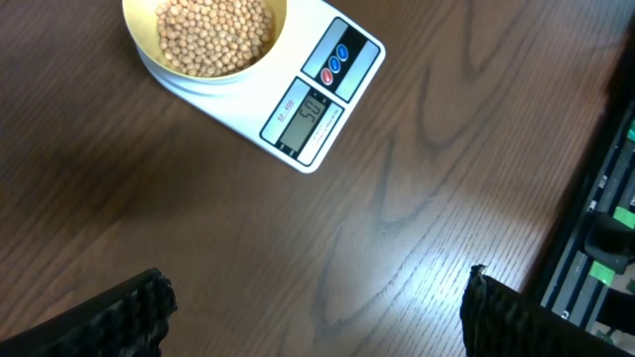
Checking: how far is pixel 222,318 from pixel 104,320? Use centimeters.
My estimate is 24.9 cm.

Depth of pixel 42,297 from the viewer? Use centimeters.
It's 28.2 cm away.

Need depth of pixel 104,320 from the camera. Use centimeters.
About 7.1 cm.

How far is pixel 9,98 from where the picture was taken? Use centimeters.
Somewhere near 29.4 cm.

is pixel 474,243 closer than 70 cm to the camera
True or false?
True

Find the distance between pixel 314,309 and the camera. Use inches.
Approximately 12.0 in.

